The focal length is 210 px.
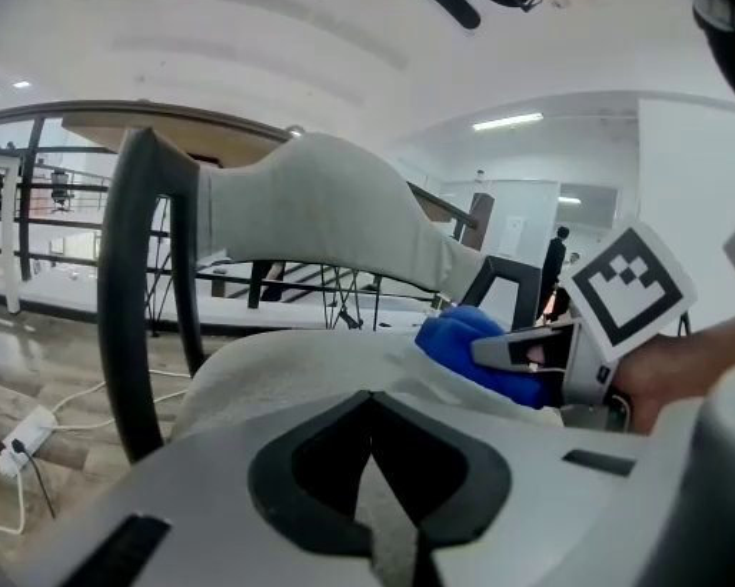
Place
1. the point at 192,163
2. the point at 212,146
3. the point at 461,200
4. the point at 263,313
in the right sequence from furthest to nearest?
the point at 461,200 → the point at 263,313 → the point at 212,146 → the point at 192,163

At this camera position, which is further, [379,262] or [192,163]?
[379,262]

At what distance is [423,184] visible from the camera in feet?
14.043

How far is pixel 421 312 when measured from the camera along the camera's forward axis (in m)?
1.474

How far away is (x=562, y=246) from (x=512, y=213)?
3.215ft

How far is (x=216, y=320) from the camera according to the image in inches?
34.72

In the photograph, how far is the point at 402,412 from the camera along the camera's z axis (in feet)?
0.275

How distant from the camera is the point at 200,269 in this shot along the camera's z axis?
0.210 m

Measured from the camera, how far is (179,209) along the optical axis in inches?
5.61

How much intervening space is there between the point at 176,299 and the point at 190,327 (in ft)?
0.128

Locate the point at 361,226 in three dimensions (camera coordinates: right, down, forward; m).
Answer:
(-0.013, -0.138, 0.432)

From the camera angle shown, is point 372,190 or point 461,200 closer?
point 372,190

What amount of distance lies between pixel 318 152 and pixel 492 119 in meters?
2.420

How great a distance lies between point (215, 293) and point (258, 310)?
1.494 metres

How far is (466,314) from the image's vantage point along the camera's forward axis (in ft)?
0.803

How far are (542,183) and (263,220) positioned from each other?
414.6 cm

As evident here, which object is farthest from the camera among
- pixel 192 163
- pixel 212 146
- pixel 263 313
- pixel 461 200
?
pixel 461 200

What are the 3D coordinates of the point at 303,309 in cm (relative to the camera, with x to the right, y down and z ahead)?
(-37.6, 9.4, 124.9)

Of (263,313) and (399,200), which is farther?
(263,313)

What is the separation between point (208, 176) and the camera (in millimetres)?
172

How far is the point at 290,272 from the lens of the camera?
250.4 cm

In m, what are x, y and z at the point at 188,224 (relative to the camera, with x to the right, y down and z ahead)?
(-0.163, -0.061, 0.158)

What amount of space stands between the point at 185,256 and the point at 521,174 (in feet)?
14.253
